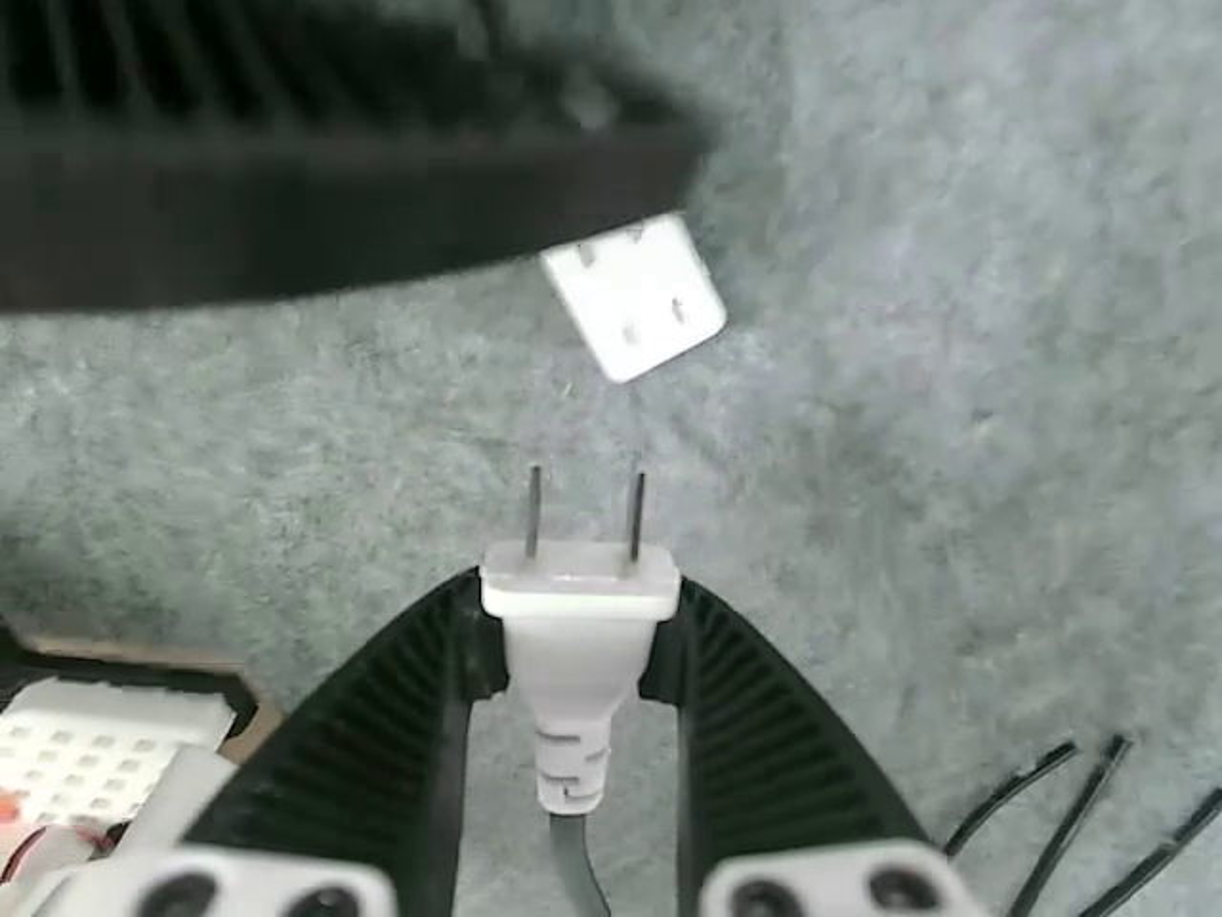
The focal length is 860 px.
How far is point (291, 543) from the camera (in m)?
0.232
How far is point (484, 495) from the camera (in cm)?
23.0
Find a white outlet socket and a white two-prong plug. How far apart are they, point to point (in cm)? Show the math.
White outlet socket: at (634, 300), depth ≈ 19.3 cm
White two-prong plug: at (579, 583), depth ≈ 11.8 cm
Difference in the image plane ≈ 5.3 cm
Depth difference = 19.3 − 11.8 = 7.5 cm
Distance = √(difference in the image plane² + depth difference²) = √(5.3² + 7.5²) = 9.2 cm
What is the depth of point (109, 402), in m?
0.215
